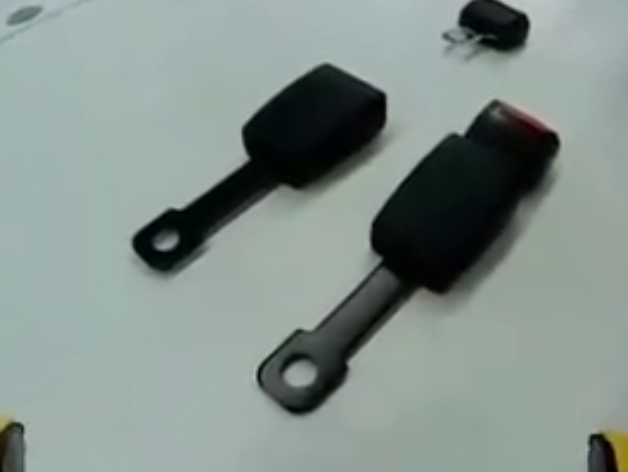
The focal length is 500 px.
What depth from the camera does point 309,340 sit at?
0.200 m

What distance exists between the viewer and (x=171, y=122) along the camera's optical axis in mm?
289

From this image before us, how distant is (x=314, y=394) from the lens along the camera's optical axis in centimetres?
18.7

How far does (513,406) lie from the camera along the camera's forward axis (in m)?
0.188

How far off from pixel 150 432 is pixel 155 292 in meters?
0.065

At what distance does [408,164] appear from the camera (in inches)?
10.70

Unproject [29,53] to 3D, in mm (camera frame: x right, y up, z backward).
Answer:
(-232, 144, -343)

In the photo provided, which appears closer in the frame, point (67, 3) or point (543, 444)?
point (543, 444)

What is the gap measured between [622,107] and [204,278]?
1.054 feet

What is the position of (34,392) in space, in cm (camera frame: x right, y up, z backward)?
(-11.5, -6.7, -17.9)

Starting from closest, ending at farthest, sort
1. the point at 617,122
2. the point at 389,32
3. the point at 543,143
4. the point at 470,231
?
the point at 470,231
the point at 543,143
the point at 617,122
the point at 389,32

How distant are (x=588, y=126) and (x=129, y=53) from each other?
33.5 cm

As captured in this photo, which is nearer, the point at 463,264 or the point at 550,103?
the point at 463,264

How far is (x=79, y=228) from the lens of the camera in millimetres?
235

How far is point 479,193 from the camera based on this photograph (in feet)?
0.739

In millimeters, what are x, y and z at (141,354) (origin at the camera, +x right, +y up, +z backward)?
(-71, -50, -196)

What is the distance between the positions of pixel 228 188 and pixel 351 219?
0.064m

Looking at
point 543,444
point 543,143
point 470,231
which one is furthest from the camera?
point 543,143

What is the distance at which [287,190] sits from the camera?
25.7 centimetres

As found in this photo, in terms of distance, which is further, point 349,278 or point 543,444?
point 349,278

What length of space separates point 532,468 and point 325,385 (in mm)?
90

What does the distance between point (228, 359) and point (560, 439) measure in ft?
0.462

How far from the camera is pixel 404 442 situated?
0.587ft
